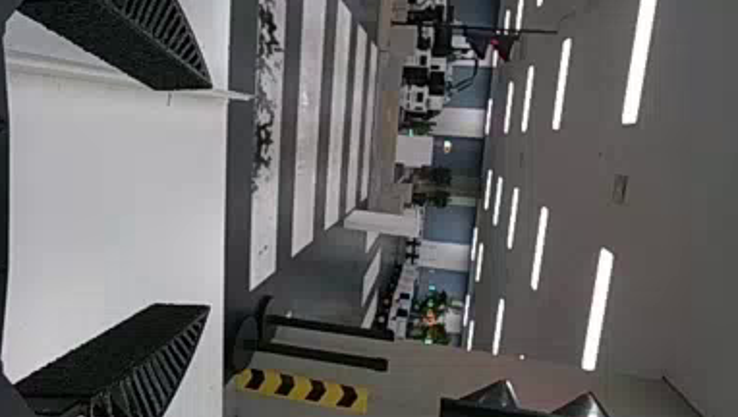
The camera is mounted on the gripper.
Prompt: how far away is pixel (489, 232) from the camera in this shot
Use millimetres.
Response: about 11342 millimetres

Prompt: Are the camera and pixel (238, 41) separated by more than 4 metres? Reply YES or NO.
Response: NO

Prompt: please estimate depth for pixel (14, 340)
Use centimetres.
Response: about 34.0 centimetres

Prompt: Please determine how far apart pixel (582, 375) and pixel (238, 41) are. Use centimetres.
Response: about 294.7 centimetres

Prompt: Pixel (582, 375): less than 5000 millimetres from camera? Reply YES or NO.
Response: YES

